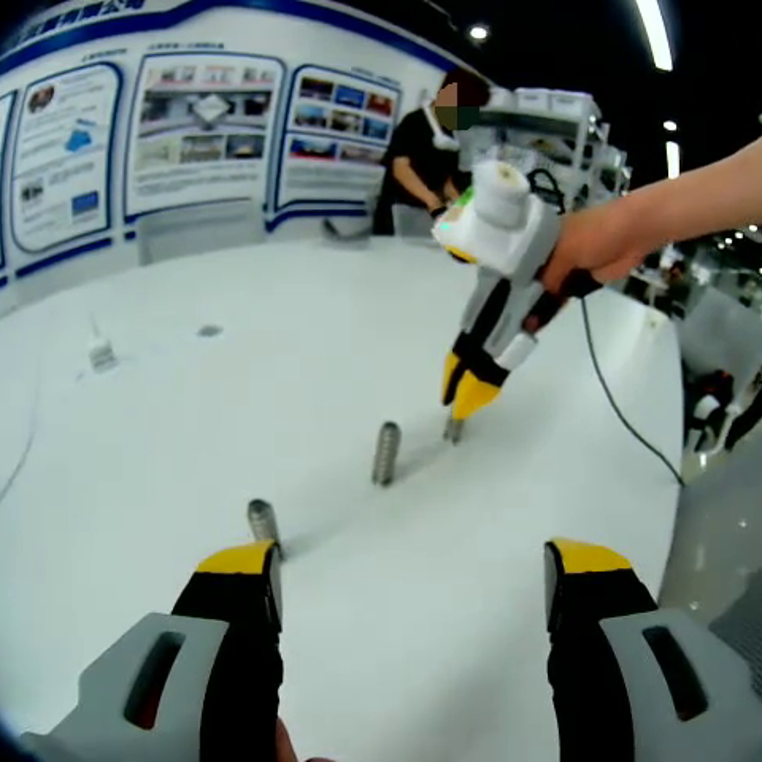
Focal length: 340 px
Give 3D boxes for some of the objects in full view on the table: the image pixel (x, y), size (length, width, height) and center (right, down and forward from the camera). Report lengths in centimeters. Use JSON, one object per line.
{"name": "silver metal bolt", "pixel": [388, 445], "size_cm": [1.6, 0.8, 5.6], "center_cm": [0.3, 5.8, 24.3]}

